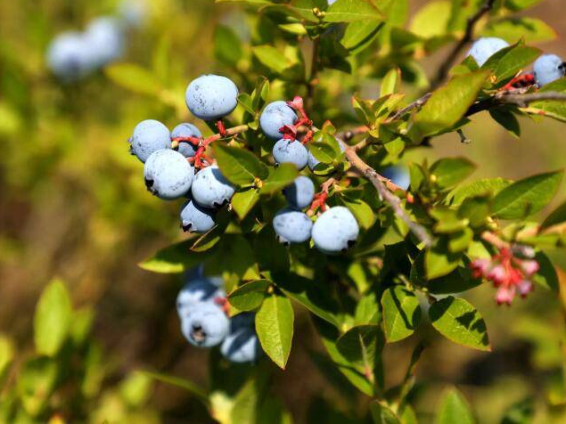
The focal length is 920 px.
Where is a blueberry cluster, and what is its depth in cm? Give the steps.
Position in the image: (189, 155)
Opposite edges: (184, 230), (198, 77)
Size in the image = √((198 − 184)² + (230 − 77)²) = 154 px
Physical size ≈ 2.9 cm
Depth = focal length × physical size / size in the image = 920 × 2.9 / 154 = 17.3 cm
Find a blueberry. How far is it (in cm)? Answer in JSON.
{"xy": [211, 97], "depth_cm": 17.1}
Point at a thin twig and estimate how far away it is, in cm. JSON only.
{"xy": [489, 5], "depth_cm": 19.7}
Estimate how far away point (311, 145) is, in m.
0.168
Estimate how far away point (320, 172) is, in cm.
17.3
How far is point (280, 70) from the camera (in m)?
0.192
